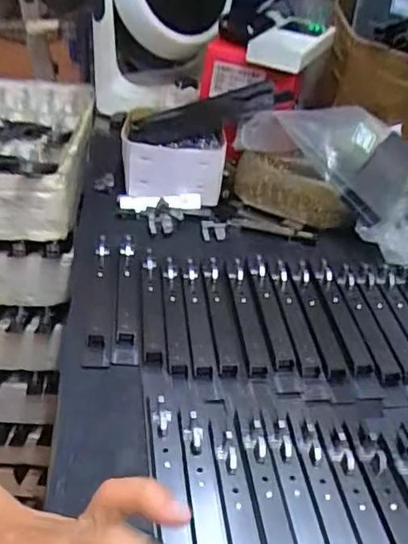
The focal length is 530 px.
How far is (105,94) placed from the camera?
3.278ft

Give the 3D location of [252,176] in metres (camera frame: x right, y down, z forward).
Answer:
(0.058, -0.115, 0.695)

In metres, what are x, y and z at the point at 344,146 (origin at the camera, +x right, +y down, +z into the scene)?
(0.156, -0.137, 0.647)

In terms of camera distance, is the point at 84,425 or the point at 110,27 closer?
the point at 84,425

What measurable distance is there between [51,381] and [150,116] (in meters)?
0.427

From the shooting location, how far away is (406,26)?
0.767m

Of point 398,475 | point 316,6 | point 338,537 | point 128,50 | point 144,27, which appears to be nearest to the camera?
point 338,537

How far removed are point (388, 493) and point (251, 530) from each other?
10.5 centimetres

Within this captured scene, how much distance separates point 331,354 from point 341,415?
0.067 metres

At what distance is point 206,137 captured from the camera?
751mm

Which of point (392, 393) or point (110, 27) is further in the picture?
point (110, 27)

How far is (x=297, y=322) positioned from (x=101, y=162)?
510 millimetres

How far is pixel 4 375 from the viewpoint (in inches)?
31.75

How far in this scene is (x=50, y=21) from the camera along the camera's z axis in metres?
1.306

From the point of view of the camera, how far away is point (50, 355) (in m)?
0.782

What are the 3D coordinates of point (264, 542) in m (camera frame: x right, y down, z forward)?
(0.039, 0.172, 0.322)

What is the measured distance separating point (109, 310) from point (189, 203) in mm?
256

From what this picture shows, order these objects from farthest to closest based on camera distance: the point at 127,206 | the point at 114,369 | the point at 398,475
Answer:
the point at 127,206, the point at 114,369, the point at 398,475

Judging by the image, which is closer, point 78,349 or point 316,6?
point 78,349

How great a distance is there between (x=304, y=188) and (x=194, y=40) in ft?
1.253

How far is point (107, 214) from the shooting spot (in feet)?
2.239

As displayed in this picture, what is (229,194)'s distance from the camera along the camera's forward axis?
2.405ft

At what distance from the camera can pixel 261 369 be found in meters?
0.464
